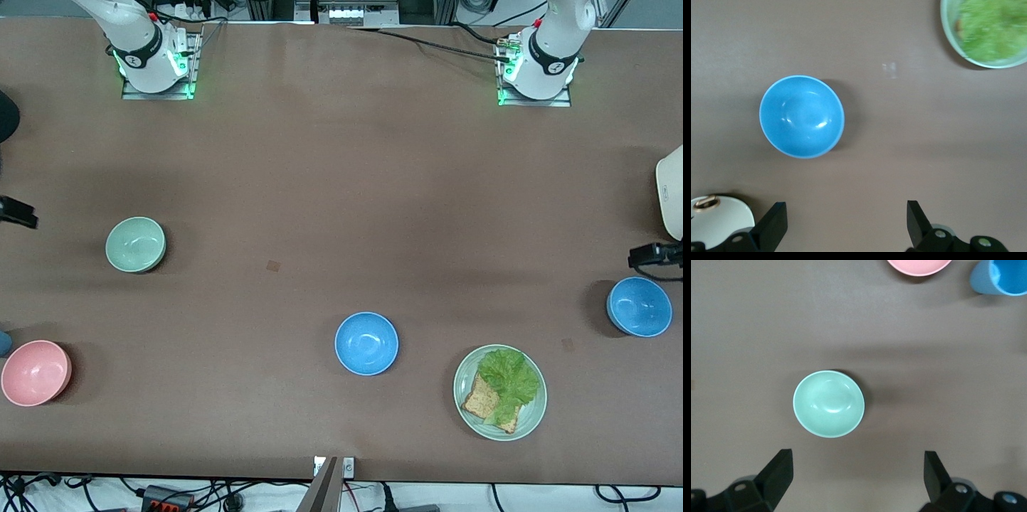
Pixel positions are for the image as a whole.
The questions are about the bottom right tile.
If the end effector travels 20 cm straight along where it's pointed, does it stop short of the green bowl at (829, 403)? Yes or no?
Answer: yes
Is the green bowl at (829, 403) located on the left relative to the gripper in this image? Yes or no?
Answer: yes
